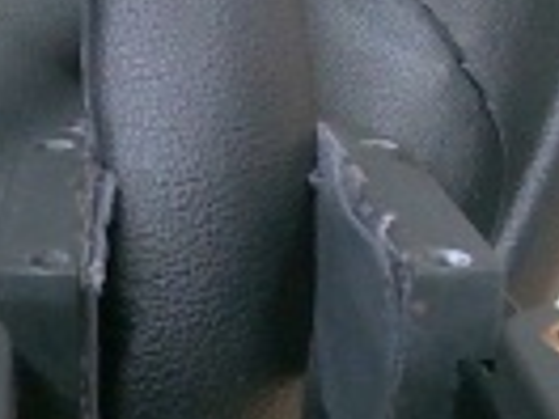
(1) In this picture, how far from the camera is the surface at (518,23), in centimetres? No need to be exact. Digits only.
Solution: 13
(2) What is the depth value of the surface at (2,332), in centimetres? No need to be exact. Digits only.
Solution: 7
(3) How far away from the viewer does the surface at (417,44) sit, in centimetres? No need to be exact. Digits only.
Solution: 13
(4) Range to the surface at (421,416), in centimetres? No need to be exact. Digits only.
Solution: 8
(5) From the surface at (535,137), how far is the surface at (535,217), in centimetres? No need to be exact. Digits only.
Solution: 1
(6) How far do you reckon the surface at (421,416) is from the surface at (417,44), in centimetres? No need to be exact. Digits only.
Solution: 6
